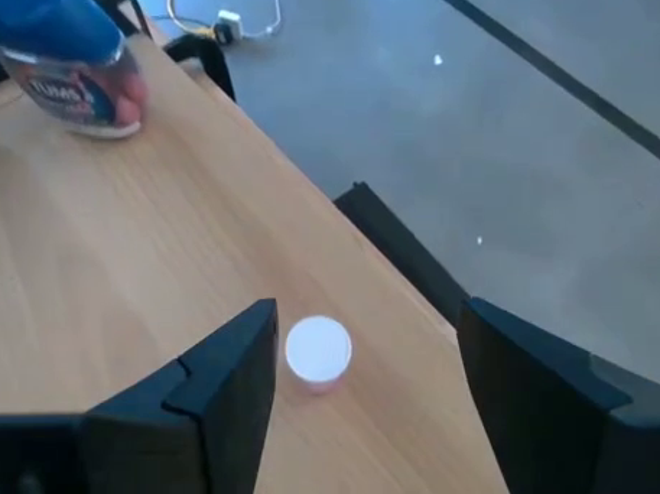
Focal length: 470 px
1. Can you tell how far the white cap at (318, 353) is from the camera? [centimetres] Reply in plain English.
The z-distance from the camera to the white cap at (318, 353) is 18.3 centimetres.
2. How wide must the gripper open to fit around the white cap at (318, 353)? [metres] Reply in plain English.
To grasp the white cap at (318, 353), the gripper must open about 0.028 metres.
